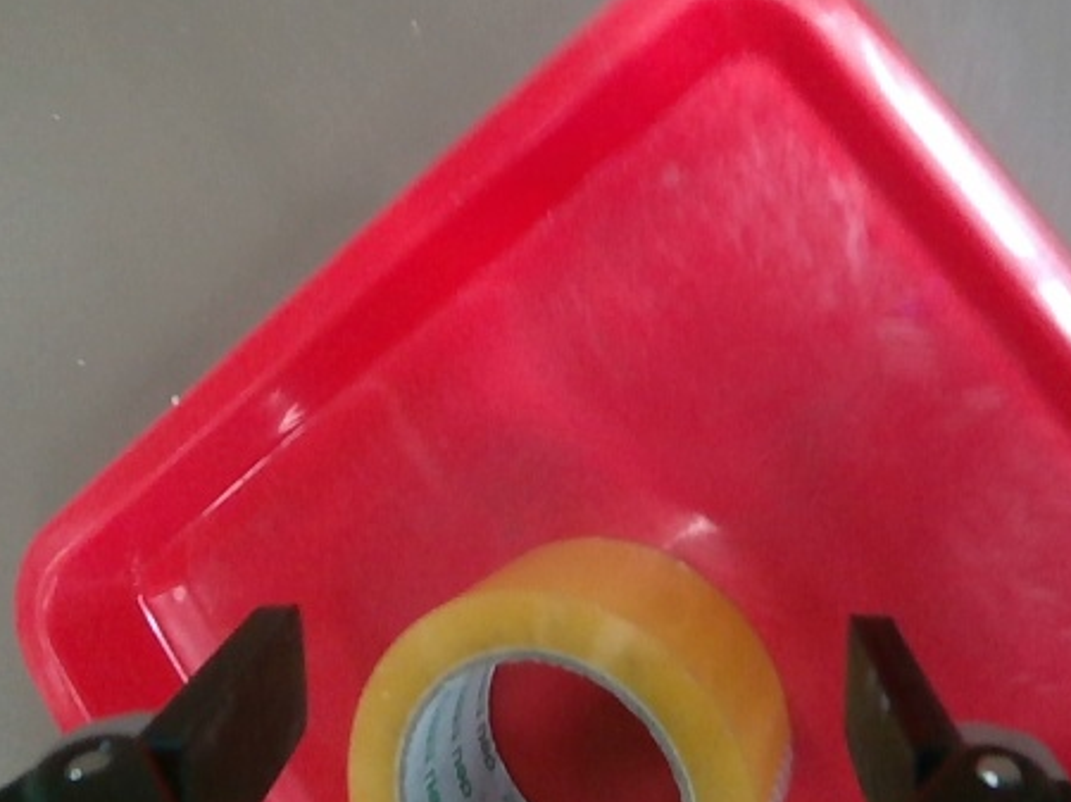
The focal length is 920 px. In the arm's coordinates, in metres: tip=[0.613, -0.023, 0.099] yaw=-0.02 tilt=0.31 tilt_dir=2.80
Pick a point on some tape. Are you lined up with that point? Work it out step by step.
Tape: at (589, 662)
Spot straight below the gripper: (710, 499)
Offset right in the image ≈ -0.014 m
Offset up in the image ≈ -0.022 m
Image right, in the arm's axes = (cos(yaw), sin(yaw)) = (cos(-0.02), sin(-0.02)) = (1.000, -0.020)
Image up, in the arm's axes = (-sin(yaw), cos(yaw)) = (0.020, 1.000)
Move = offset right × image right + offset up × image up = -0.014 × (1.000, -0.020) + (-0.022) × (0.020, 1.000) = (-0.014, -0.022) m
New position = tip + move = (0.613, -0.023) + (-0.014, -0.022) = (0.599, -0.045) m
Length of the move = √((-0.014)² + (-0.022)²) = 0.026 m
Lined up (within 0.02 m)? 0.026 ≥ 0.02, so no
